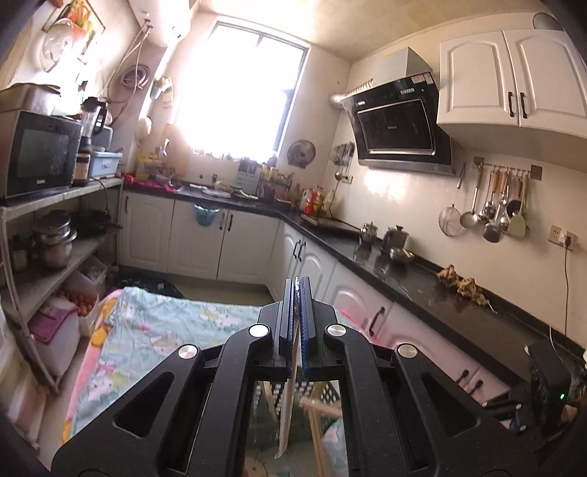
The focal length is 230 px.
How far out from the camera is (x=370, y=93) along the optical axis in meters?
1.228

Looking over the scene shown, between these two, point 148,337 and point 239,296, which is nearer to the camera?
point 148,337

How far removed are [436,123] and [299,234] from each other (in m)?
1.082

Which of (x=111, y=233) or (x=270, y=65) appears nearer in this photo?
(x=111, y=233)

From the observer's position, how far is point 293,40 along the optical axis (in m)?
1.861

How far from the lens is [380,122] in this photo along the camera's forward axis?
4.385ft

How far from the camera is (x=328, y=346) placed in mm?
74

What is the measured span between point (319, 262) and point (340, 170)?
4.062ft

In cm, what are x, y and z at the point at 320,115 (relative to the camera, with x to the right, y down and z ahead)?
(30.1, -128.6, 220.6)

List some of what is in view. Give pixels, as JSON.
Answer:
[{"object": "shelf rack", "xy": [84, 257]}]

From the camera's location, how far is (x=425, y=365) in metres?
0.055

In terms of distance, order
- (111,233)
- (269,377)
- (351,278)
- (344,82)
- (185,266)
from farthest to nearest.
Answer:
(344,82) > (185,266) > (111,233) > (351,278) > (269,377)

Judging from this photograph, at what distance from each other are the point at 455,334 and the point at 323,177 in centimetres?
212.1

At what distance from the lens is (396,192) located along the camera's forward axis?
4.723 feet

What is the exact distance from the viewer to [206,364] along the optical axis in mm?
67

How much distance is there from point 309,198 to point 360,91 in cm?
102.3

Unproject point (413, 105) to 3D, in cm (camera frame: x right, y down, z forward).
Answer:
(68.4, -73.1, 100.3)

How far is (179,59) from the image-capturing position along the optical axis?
1.514 meters
